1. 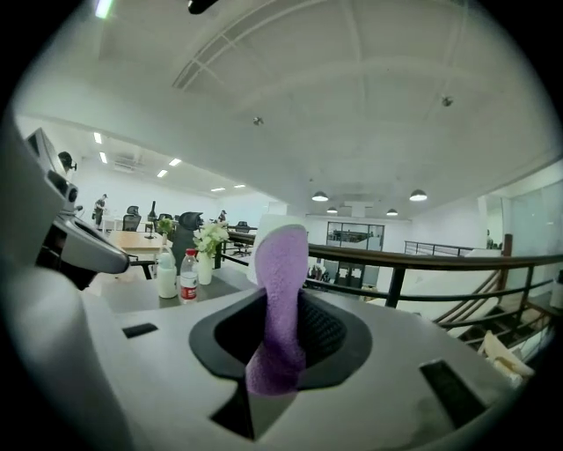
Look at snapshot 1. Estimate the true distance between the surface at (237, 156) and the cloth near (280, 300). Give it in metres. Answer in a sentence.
Taking depth into account, the surface at (237, 156) and the cloth near (280, 300) are 3.46 meters apart.

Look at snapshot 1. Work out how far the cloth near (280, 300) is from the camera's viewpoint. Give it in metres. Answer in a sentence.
Looking through the camera, the cloth near (280, 300) is about 0.09 meters away.

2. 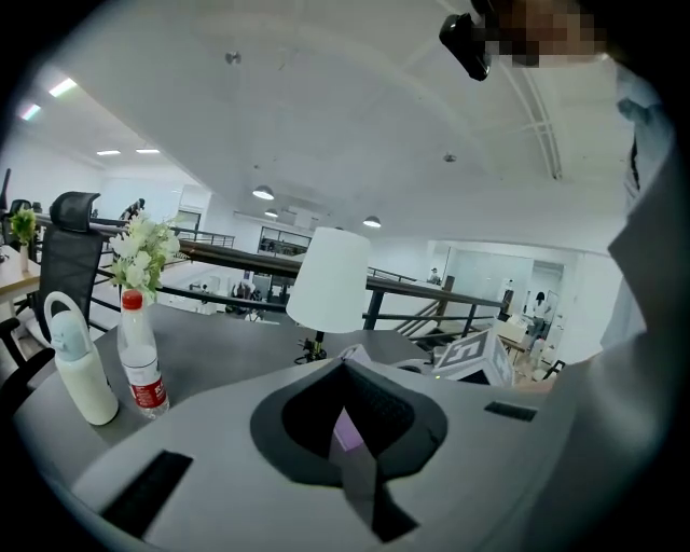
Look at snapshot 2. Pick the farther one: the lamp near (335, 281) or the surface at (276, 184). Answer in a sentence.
Between the lamp near (335, 281) and the surface at (276, 184), the greater distance from the camera belongs to the surface at (276, 184).

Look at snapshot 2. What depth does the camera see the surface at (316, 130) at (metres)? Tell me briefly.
The depth of the surface at (316, 130) is 2.54 meters.

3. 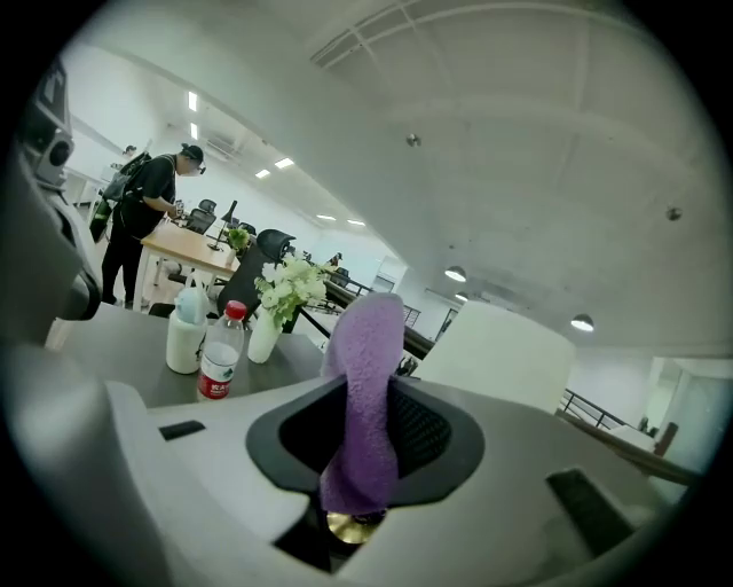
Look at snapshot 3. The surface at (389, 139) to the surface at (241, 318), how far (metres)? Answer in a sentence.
A string stretched from the surface at (389, 139) to the surface at (241, 318) would measure 3.21 meters.

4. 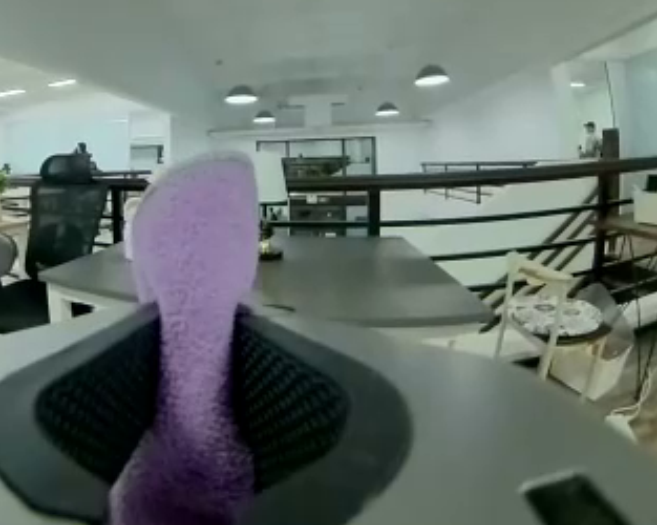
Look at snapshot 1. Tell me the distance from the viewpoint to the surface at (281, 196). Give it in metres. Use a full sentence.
The camera's distance to the surface at (281, 196) comes out to 4.88 meters.

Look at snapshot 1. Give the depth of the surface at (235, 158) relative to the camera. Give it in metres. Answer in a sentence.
The camera sees the surface at (235, 158) at a depth of 2.93 meters.

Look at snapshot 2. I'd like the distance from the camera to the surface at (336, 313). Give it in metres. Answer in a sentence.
The range from the camera to the surface at (336, 313) is 0.27 meters.

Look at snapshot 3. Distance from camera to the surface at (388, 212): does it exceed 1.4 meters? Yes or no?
Yes

